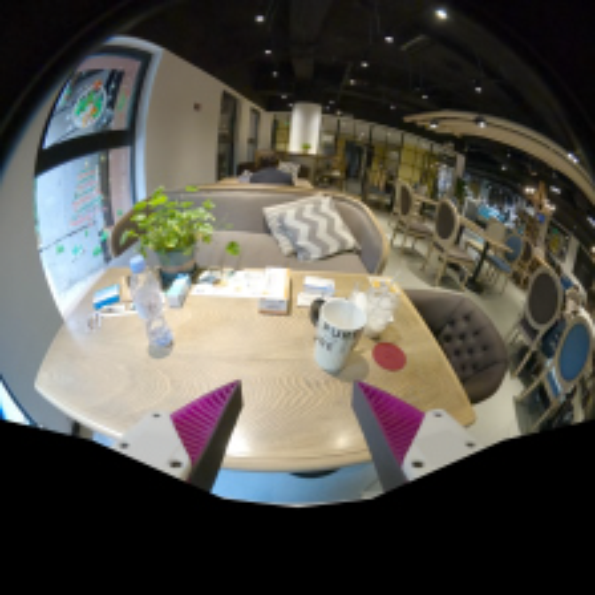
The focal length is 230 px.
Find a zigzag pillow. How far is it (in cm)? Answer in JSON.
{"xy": [314, 229], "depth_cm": 136.7}
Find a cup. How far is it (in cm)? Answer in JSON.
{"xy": [333, 330], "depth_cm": 40.6}
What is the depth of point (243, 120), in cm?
361.8
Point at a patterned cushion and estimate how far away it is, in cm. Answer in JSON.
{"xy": [272, 213], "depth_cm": 147.7}
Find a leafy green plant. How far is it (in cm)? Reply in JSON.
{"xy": [163, 224], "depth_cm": 56.6}
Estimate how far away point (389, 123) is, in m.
4.35
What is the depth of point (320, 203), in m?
1.44
